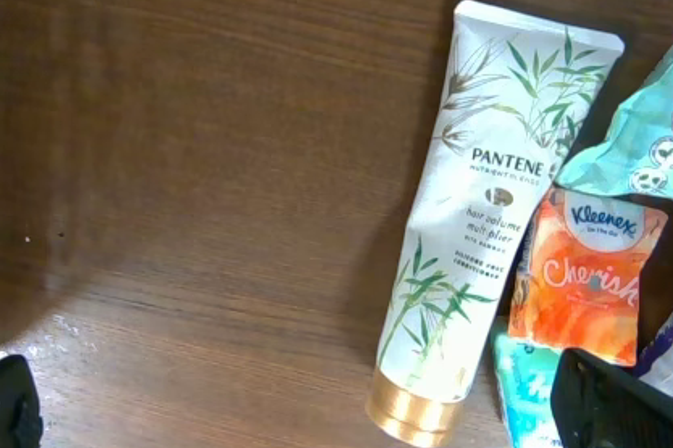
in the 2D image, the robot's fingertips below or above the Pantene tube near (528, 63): Below.
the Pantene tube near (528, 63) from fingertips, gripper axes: Right: 0.104 metres; up: 0.023 metres; forward: 0.166 metres.
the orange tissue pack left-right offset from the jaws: Right: 0.136 metres.
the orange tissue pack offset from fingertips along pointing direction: 0.137 metres.
